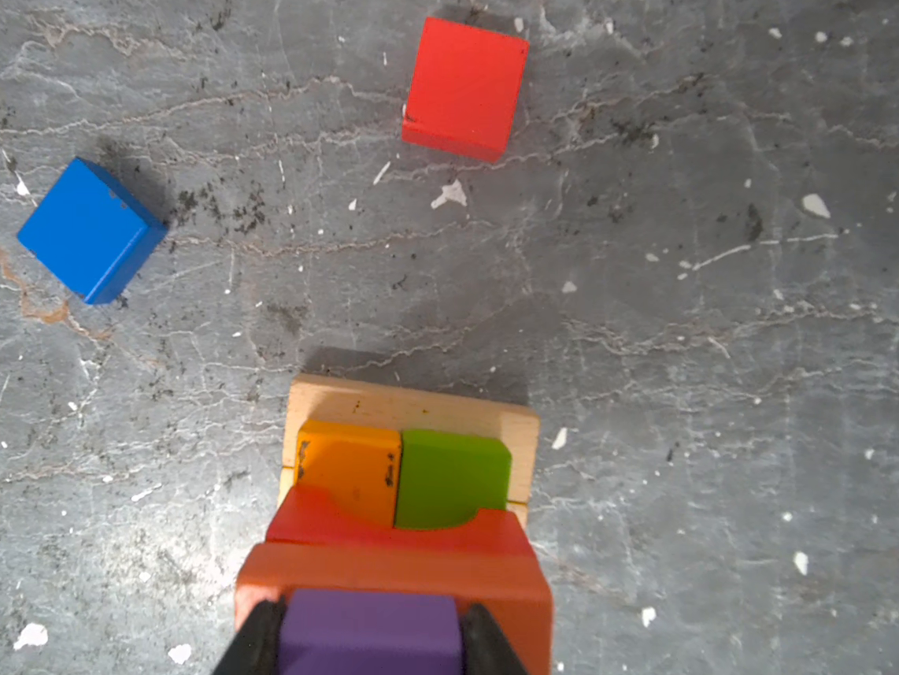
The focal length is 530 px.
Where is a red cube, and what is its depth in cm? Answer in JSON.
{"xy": [469, 65], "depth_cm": 14.9}
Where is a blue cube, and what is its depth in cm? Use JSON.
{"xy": [91, 233], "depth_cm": 15.7}
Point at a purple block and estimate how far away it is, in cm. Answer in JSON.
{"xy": [369, 650], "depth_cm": 8.3}
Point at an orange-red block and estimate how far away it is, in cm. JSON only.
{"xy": [495, 581], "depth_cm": 10.1}
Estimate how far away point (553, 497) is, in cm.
17.1
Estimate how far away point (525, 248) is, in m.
0.17
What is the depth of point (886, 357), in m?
0.16
